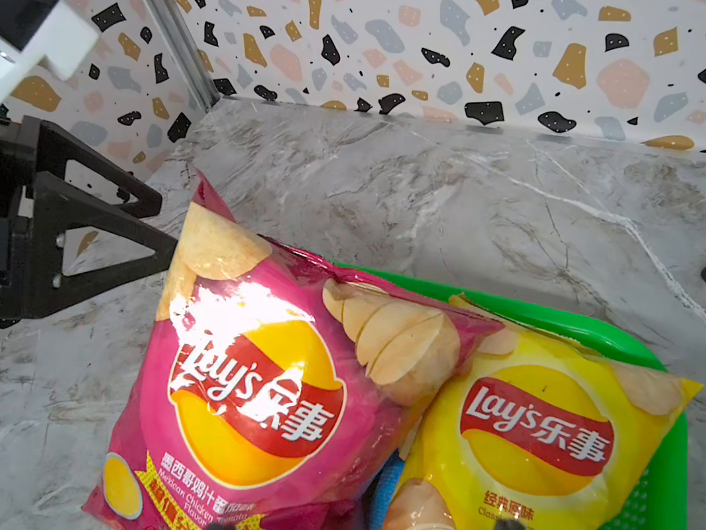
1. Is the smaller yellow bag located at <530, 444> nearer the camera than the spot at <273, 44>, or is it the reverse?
smaller yellow bag located at <530, 444>
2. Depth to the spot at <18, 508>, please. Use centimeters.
45.2
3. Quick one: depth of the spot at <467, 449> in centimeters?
24.7
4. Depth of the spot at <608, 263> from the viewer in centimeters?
47.0
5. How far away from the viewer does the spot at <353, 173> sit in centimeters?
64.5
